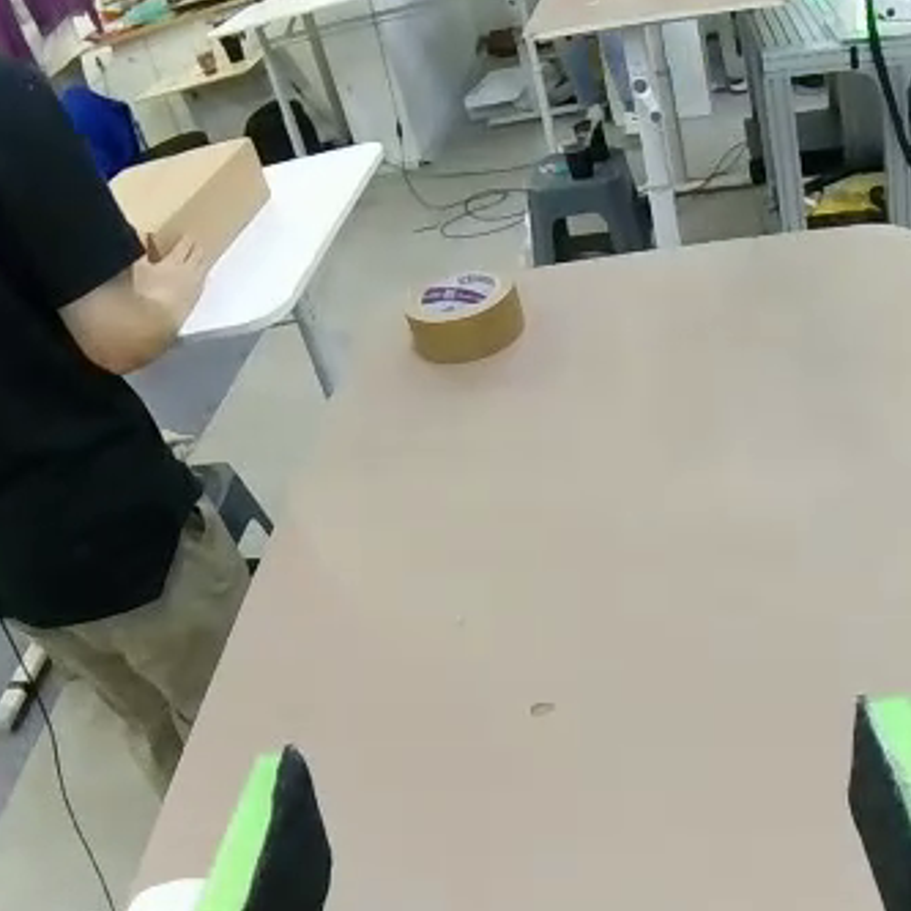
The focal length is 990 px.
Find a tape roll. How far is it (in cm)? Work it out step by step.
Pixel: (469, 315)
Endpoints: (410, 333), (519, 303)
Span in pixels = √((519 − 410)² + (333 − 303)²) = 113 px
Real span ≈ 10.5 cm
Depth = focal length × real span ÷ span in pixels = 990 × 10.5 ÷ 113 = 92.0 cm
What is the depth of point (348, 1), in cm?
304.0
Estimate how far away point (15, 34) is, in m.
3.651
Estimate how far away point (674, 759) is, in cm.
54.0
